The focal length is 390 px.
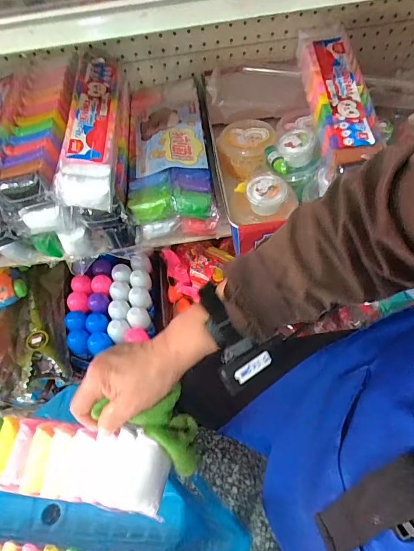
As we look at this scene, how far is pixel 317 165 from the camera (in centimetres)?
58.5

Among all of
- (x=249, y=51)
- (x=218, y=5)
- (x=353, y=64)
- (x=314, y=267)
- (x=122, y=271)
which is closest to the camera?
(x=314, y=267)

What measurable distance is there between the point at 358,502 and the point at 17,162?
533 millimetres

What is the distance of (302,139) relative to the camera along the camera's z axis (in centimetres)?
57.6

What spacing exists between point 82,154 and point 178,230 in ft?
0.599

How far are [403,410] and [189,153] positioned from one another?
473mm

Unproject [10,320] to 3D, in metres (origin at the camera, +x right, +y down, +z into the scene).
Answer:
(-0.484, 0.111, 0.949)

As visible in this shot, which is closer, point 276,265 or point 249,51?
point 276,265

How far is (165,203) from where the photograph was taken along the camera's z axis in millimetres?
556

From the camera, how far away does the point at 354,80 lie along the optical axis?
55.6cm

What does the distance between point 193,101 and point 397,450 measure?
2.076 ft

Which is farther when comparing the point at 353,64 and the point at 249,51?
the point at 249,51

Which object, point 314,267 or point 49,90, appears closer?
point 314,267

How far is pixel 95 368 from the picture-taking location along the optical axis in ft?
1.184

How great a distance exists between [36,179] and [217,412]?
43.9 cm

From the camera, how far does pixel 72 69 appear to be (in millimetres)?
656

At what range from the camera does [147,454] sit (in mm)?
362

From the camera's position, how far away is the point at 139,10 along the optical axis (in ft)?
1.305

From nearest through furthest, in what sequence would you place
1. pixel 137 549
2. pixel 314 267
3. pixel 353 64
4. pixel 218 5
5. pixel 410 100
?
pixel 314 267 < pixel 218 5 < pixel 137 549 < pixel 353 64 < pixel 410 100

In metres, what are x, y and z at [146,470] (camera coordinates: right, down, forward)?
(-0.056, 0.179, 0.354)

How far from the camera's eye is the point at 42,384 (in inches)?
33.65

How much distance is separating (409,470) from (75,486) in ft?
0.940

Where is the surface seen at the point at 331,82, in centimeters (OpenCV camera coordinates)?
(17.8, -27.7, 55.3)
